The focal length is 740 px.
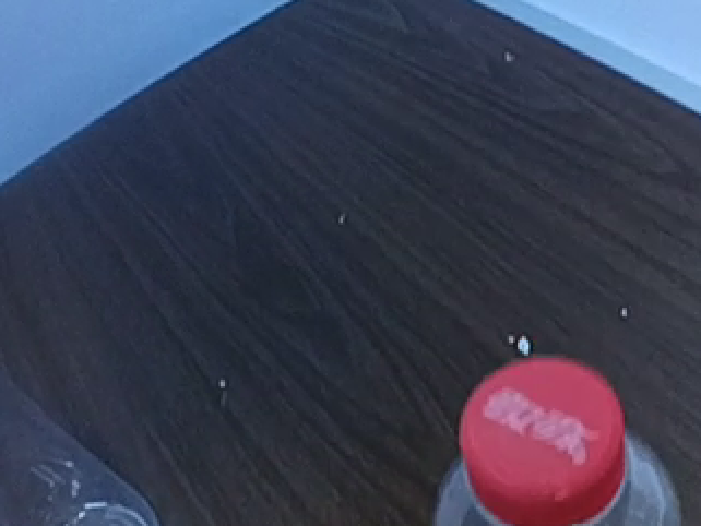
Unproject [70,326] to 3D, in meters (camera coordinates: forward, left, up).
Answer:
(0.402, 0.159, -0.037)

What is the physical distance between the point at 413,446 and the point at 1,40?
16.89 inches

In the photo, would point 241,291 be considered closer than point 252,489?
No

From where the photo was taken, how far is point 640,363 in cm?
29.7

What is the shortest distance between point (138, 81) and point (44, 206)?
0.161m

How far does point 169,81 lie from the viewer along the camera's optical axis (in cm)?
53.7

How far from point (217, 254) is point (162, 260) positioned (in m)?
0.035

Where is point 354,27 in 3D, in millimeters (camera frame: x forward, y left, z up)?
(518, -1, 169)

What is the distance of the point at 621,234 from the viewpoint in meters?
0.342

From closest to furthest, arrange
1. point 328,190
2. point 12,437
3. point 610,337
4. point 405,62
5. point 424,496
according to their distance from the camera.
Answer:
1. point 12,437
2. point 424,496
3. point 610,337
4. point 328,190
5. point 405,62

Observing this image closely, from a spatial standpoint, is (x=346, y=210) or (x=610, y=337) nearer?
(x=610, y=337)

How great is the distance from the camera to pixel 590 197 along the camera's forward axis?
1.186ft

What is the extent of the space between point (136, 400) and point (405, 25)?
0.313 meters

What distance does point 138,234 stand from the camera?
0.434 metres

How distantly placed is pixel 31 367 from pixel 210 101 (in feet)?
0.725

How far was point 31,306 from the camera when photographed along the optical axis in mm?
422

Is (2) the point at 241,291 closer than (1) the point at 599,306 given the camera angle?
No

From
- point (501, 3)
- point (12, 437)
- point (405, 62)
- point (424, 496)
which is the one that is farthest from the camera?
point (501, 3)

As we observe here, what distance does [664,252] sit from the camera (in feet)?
1.075

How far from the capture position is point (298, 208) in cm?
41.4

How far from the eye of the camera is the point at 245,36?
0.550 meters

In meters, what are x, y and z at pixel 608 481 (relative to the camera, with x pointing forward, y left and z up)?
(0.121, -0.044, -0.039)

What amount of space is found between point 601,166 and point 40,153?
1.438 ft
